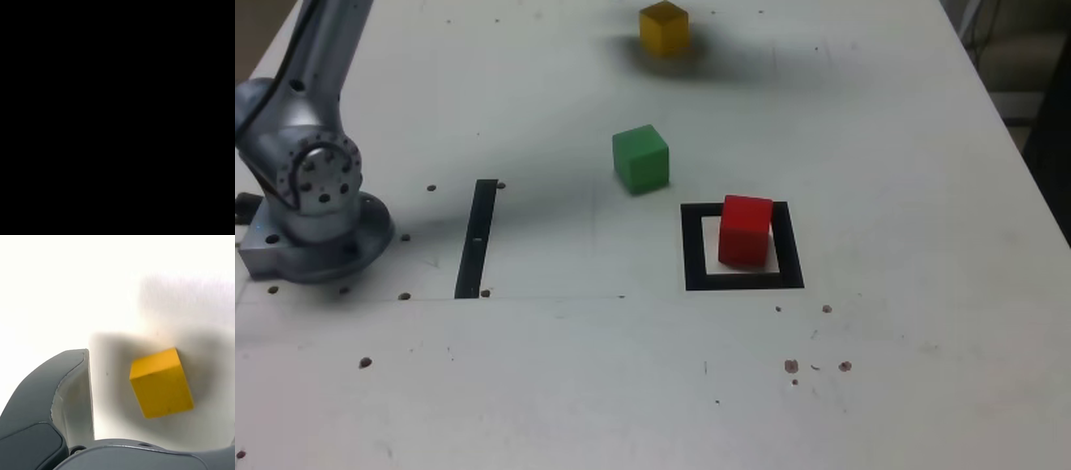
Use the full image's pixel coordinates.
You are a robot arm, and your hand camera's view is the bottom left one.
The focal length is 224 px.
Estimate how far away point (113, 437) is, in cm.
25.6
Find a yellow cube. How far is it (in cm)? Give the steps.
Location: (160, 382)
Edge pixels: (150, 355), (169, 414)
Size in the image = sqrt((169 - 150)**2 + (414 - 355)**2) = 62 px
Physical size ~ 5.3 cm
Depth = focal length * physical size / size in the image = 224 * 5.3 / 62 = 19.1 cm
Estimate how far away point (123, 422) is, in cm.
24.4
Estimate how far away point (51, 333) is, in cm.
21.9
